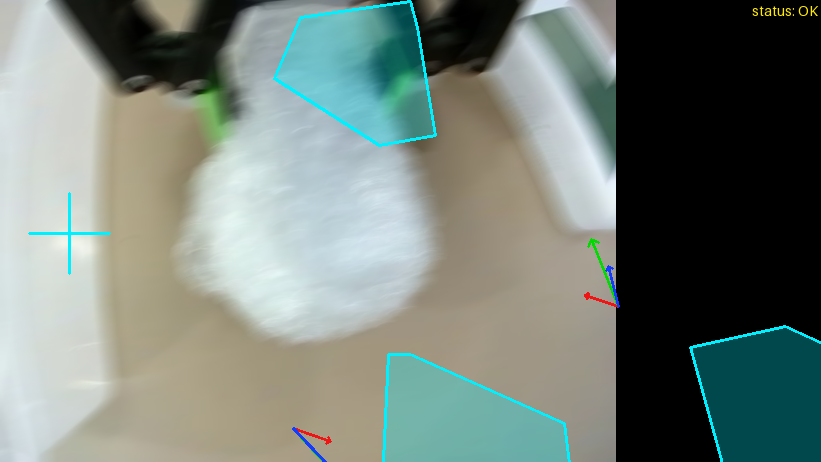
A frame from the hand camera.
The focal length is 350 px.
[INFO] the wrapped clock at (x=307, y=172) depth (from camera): 10.6 centimeters
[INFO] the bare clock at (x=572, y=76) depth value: 13.0 centimeters
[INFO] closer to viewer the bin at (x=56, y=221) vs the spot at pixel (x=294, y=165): The spot at pixel (x=294, y=165)
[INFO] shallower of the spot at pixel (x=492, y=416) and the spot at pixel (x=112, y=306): The spot at pixel (x=492, y=416)
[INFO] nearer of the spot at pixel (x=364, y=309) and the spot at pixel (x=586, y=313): The spot at pixel (x=364, y=309)
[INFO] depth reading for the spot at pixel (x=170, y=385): 19.1 centimeters
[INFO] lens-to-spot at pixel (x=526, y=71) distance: 14.2 centimeters
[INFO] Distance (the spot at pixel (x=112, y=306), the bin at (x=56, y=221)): 7.1 centimeters
